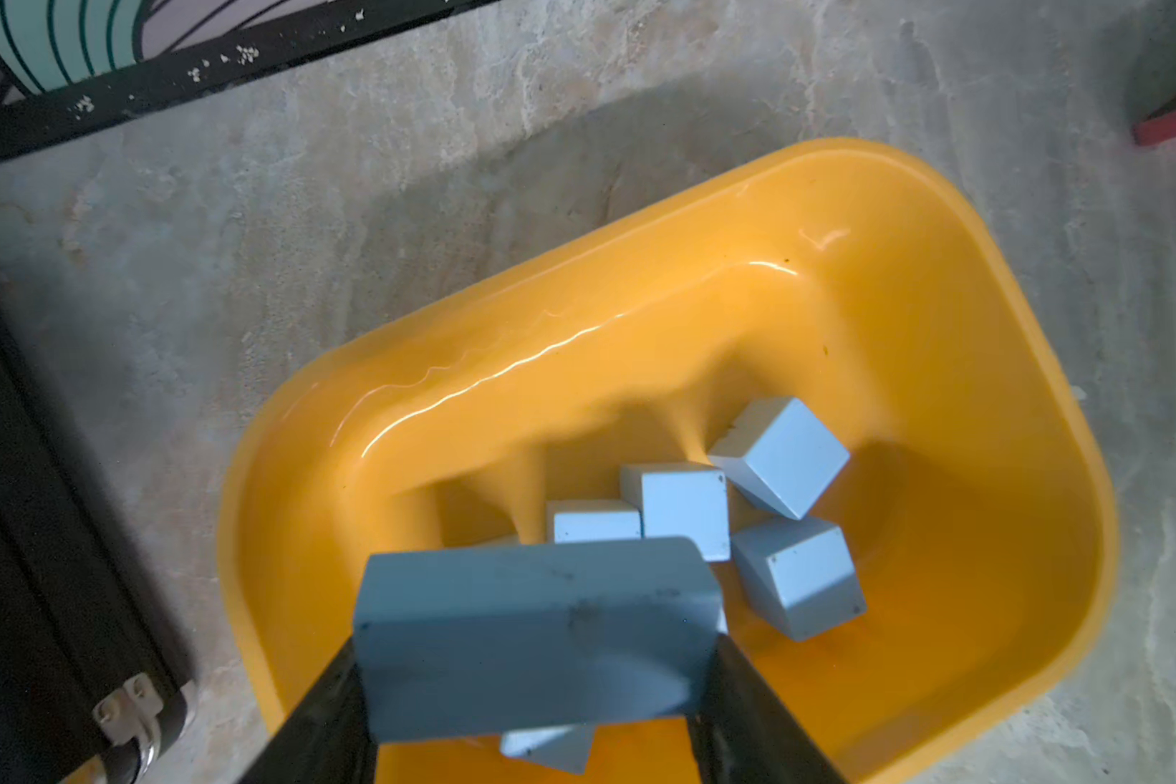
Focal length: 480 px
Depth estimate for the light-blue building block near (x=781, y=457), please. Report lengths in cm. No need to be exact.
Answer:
About 17 centimetres
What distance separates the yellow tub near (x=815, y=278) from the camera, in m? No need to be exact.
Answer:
About 0.21 metres
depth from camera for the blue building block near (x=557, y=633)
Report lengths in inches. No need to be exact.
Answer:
About 3 inches
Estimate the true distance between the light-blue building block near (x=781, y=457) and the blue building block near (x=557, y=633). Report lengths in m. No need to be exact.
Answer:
About 0.13 metres
